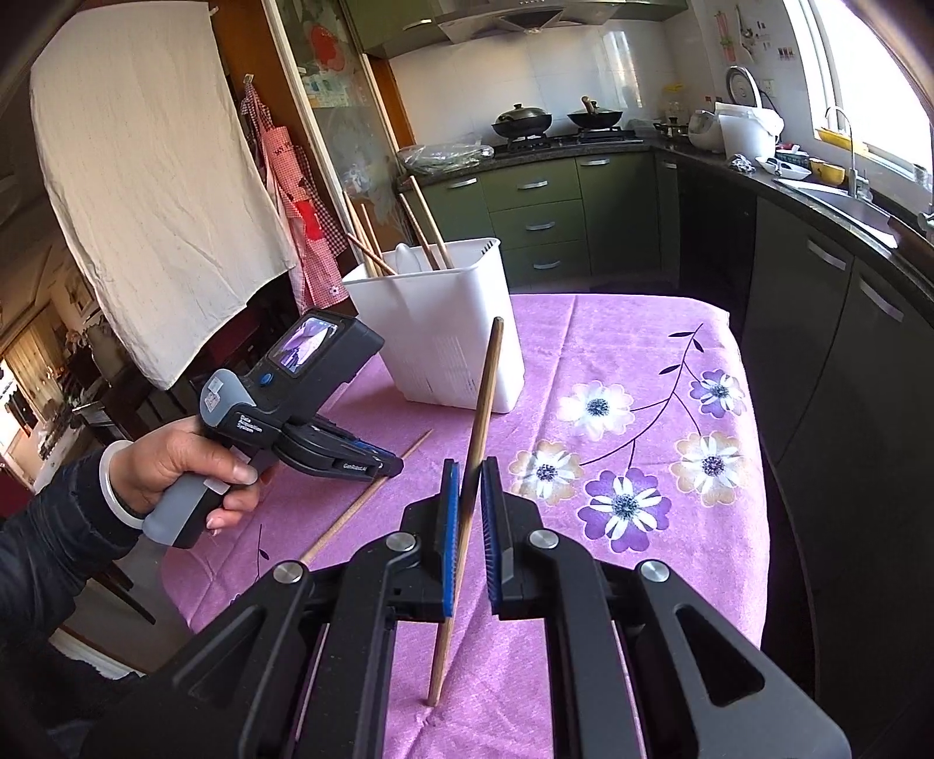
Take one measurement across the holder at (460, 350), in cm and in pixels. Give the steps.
Real size ~ 16.4 cm
Edge pixels: (418, 246), (451, 406)
Size in the image = sqrt((451 - 418)**2 + (406 - 246)**2) = 163 px
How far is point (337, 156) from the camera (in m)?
1.142
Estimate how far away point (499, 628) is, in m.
0.200
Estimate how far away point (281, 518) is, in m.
0.322
